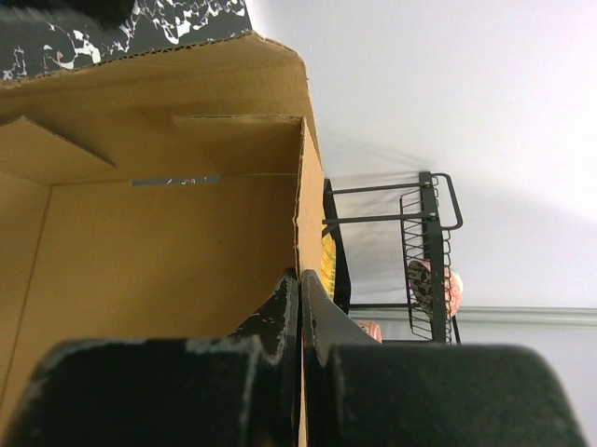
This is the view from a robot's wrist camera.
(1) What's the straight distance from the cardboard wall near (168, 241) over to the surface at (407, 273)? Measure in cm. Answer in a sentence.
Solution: That's roughly 49.9 centimetres.
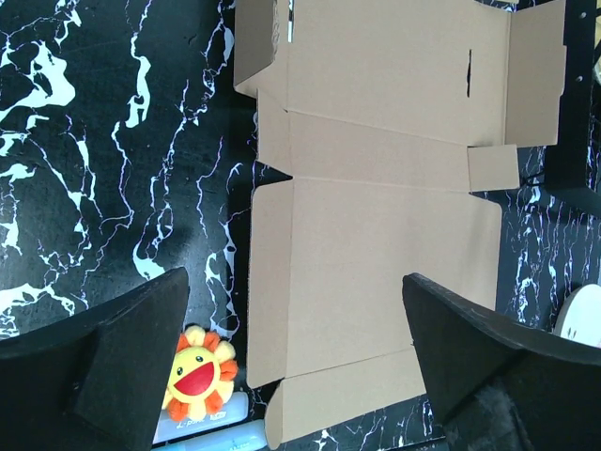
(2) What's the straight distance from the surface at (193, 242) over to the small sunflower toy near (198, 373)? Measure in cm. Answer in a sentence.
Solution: That's roughly 9.8 centimetres.
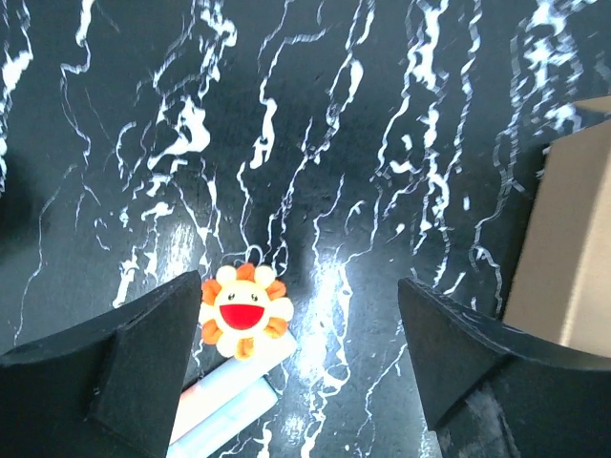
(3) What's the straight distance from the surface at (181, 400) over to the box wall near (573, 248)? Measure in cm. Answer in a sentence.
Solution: That's roughly 28.9 centimetres.
